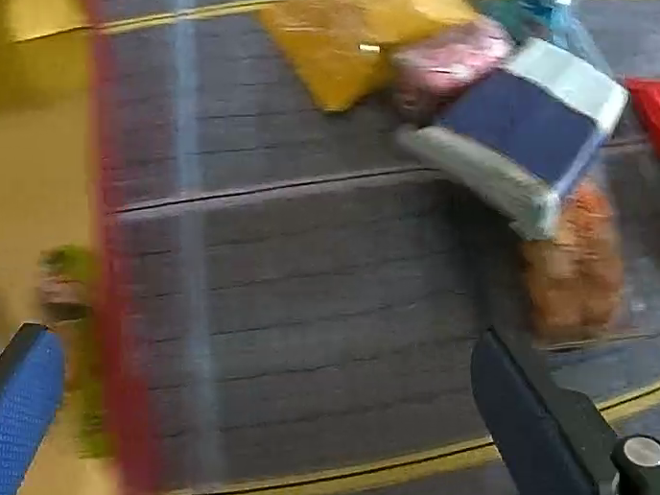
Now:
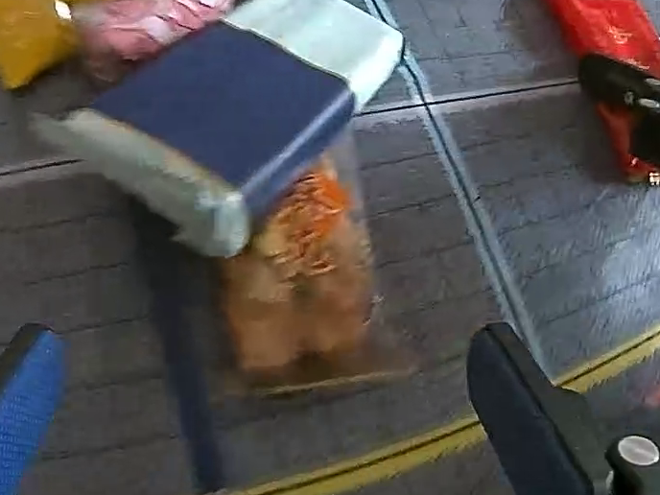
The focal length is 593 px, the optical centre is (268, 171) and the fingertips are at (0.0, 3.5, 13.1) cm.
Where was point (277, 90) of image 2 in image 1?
[556, 124]
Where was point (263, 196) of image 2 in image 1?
[561, 199]
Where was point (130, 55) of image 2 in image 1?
[444, 92]
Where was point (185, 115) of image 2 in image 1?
[506, 139]
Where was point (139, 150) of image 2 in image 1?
[486, 159]
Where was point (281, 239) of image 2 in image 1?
[568, 233]
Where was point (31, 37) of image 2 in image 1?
[345, 72]
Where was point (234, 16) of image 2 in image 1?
[510, 65]
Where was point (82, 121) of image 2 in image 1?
[439, 135]
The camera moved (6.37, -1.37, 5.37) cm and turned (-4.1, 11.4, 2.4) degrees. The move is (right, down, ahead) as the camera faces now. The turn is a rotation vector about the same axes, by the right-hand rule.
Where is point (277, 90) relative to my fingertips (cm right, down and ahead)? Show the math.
In image 1: (556, 124)
Lens distortion: too large to triangulate
Depth by eye ≈ 16.0 cm
Right of the camera = (x − centre x) × depth / focal length = (277 − 268) × 16.0 / 593 = 0.2 cm
Down from the camera = (y − centre y) × depth / focal length = (90 − 171) × 16.0 / 593 = -2.2 cm
Offset = (right, down, depth) − fingertips = (0.2, -2.2, 16.0) − (0.0, 3.5, 13.1) = (0.2, -5.7, 2.9) cm
Between the fingers? no
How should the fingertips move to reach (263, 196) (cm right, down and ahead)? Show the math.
In image 1: (561, 199)
Lens distortion: too large to triangulate
Depth by eye ≈ 14.1 cm
Right of the camera = (x − centre x) × depth / focal length = (263 − 268) × 14.1 / 593 = -0.1 cm
Down from the camera = (y − centre y) × depth / focal length = (196 − 171) × 14.1 / 593 = 0.6 cm
Offset = (right, down, depth) − fingertips = (-0.1, 0.6, 14.1) − (0.0, 3.5, 13.1) = (-0.1, -2.9, 1.0) cm
Between the fingers? no
